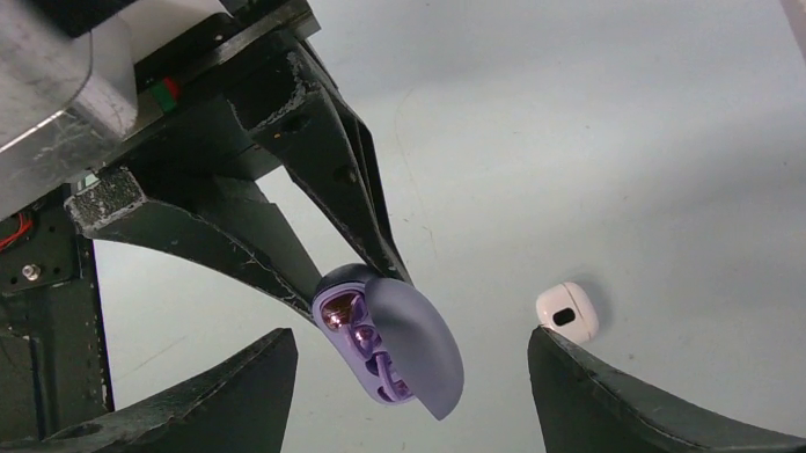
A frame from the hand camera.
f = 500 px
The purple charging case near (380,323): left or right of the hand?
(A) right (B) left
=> B
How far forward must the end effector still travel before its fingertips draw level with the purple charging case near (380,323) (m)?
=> 0.014 m
